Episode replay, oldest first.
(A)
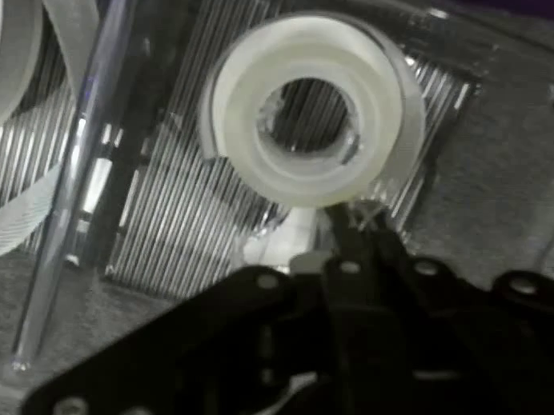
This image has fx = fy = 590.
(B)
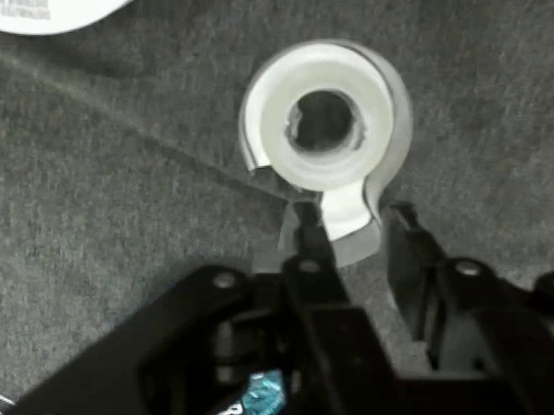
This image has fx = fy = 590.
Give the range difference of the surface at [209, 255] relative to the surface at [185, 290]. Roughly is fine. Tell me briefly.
131 mm behind.
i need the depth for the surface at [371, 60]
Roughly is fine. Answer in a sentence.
The depth is 203 mm.
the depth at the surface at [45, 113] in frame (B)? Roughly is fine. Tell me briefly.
Around 221 mm.
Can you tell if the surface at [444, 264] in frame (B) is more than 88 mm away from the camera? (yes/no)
yes
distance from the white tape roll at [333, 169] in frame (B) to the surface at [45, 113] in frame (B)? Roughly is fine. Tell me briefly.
About 112 mm, straight-line.
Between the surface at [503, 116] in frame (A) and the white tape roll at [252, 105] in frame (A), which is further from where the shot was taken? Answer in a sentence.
The farther one is the surface at [503, 116] in frame (A).
